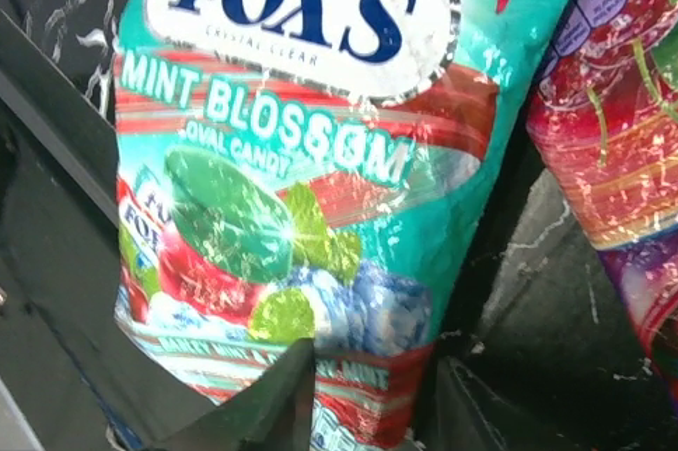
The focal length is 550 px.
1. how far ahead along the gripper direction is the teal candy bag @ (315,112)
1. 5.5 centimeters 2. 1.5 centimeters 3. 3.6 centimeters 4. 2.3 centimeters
3
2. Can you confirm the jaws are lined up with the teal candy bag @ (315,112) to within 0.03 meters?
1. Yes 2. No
2
